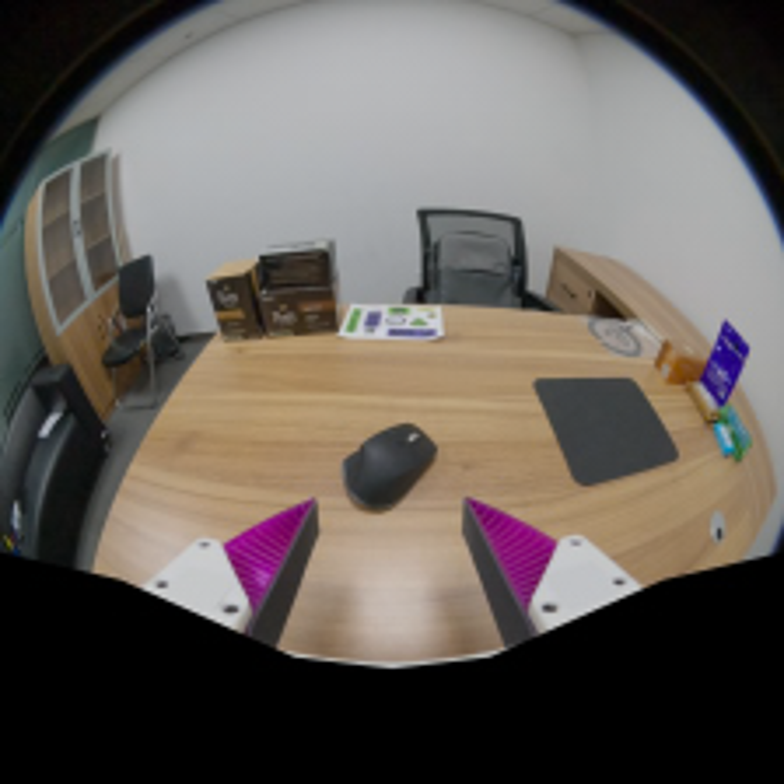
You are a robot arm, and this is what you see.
If the robot pushed the dark computer mouse located at <386, 463> sideways toward the mousepad located at <607, 428>, would it push to the left or right, as seen by the camera? right
If I poke the left side of the dark computer mouse located at <386, 463>, as seen in the image, does it move closer to the mousepad located at <607, 428>? yes
